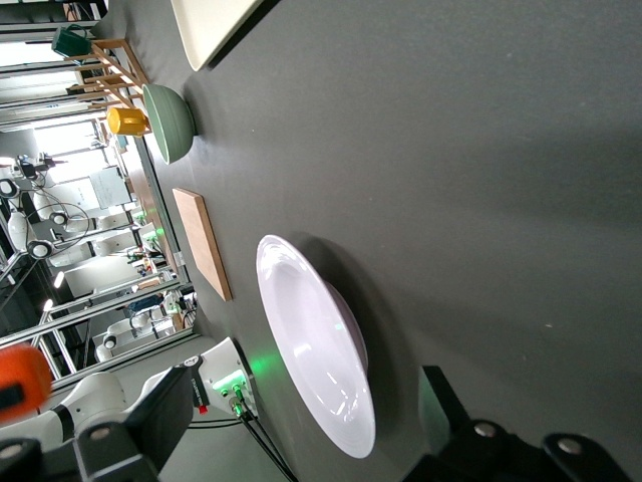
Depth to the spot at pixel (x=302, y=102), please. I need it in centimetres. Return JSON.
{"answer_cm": 30.3}
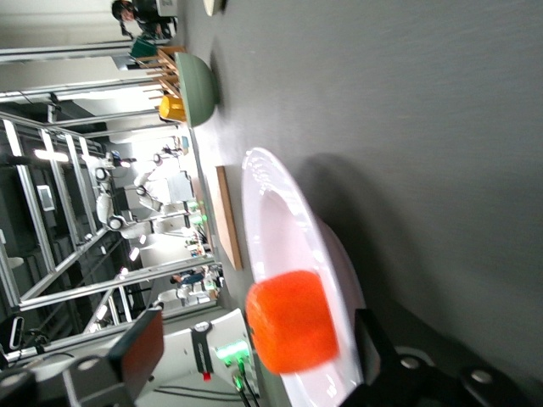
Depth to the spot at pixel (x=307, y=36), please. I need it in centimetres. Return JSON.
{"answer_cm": 19.2}
